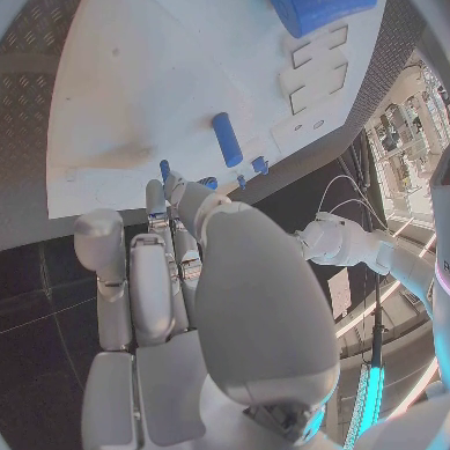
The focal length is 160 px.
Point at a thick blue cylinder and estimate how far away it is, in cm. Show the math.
Pixel: (228, 144)
Edges: (218, 115), (236, 164)
Size in pixels = sqrt((236 - 218)**2 + (164 - 115)**2) = 52 px
True size ~ 4.2 cm
Distance from the camera = focal length * true size / size in pixels = 160 * 4.2 / 52 = 12.9 cm
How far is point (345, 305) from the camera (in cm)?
95.6
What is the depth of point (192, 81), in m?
0.094
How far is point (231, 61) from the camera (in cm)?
8.8
